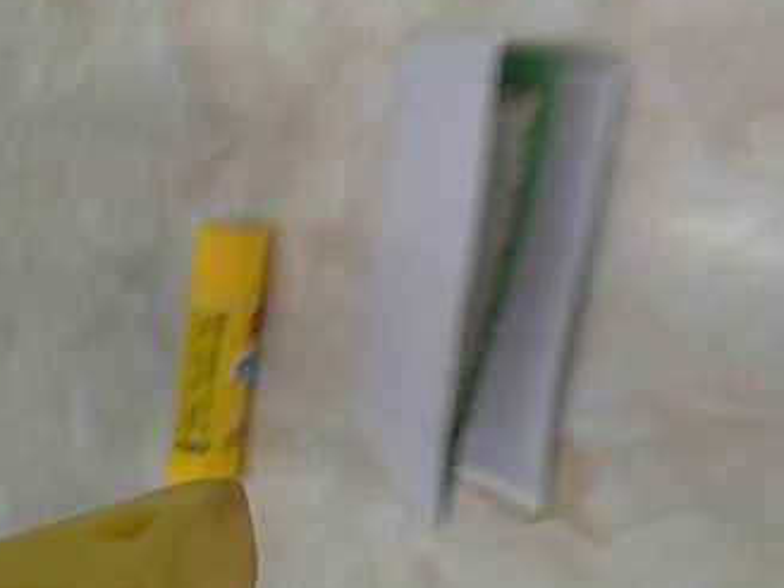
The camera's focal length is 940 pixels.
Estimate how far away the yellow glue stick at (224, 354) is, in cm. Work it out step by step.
Real size ≈ 2.6 cm
Edge pixels: (181, 349), (257, 359)
Apparent size = sqrt((257 - 181)^2 + (359 - 349)^2) = 77 px
Distance = focal length * real size / apparent size = 940 * 2.6 / 77 = 31.7 cm
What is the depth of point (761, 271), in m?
0.224
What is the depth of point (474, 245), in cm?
23.6
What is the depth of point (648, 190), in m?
0.245
